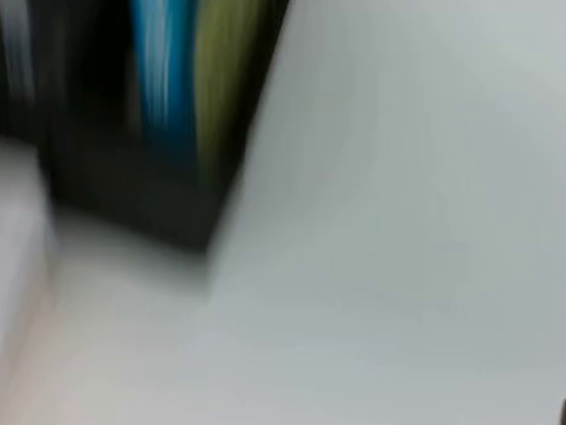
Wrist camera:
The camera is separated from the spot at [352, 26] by 53.3cm.
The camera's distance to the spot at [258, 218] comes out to 44.0cm.
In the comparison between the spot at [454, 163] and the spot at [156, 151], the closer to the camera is the spot at [156, 151].
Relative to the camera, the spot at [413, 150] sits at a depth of 49.7cm.
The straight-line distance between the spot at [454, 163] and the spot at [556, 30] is 13.0cm.
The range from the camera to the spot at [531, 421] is 42.0cm.
